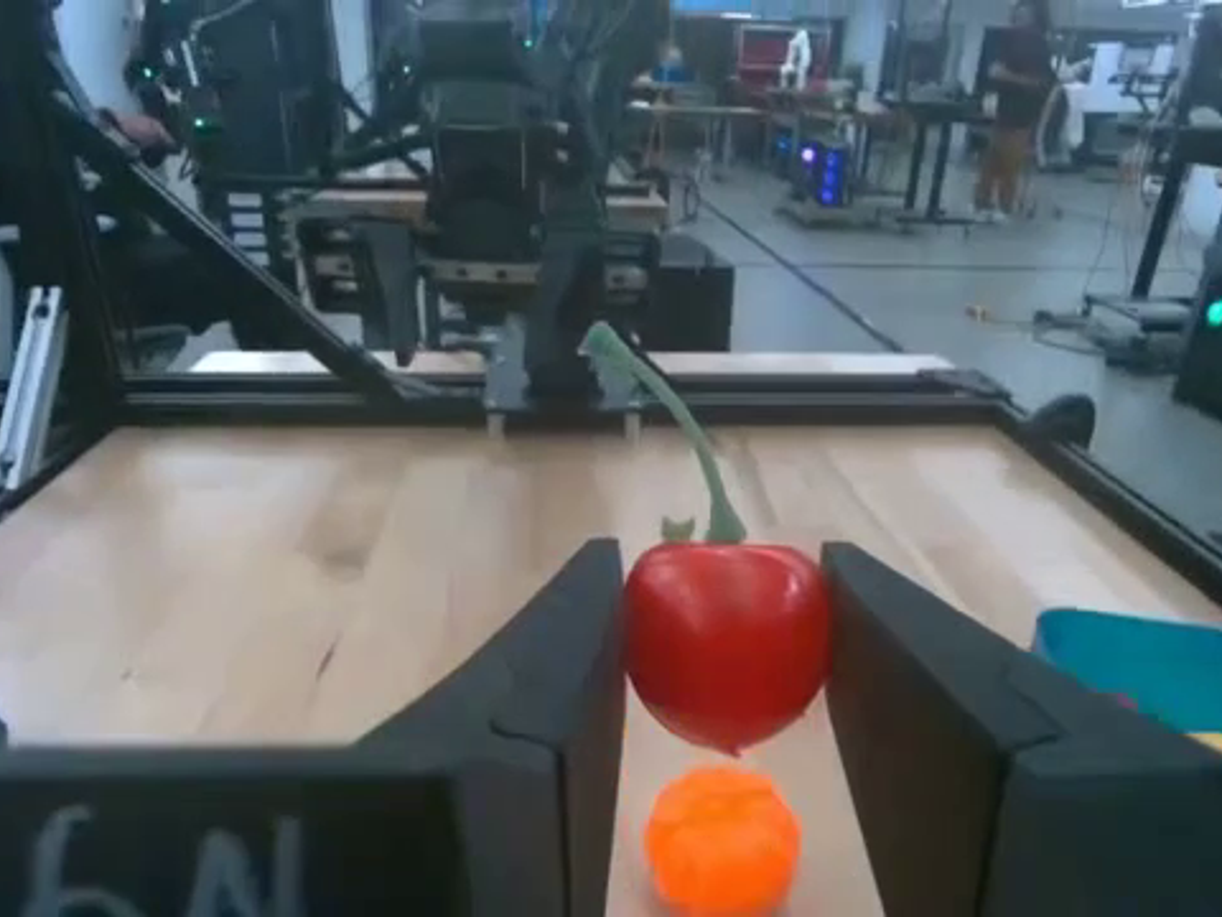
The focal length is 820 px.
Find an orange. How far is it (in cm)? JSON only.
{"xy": [724, 841], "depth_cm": 26.5}
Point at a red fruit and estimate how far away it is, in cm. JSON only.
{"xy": [724, 635], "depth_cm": 9.0}
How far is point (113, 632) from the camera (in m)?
0.409
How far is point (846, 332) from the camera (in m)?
3.610
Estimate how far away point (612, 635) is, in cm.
8.3
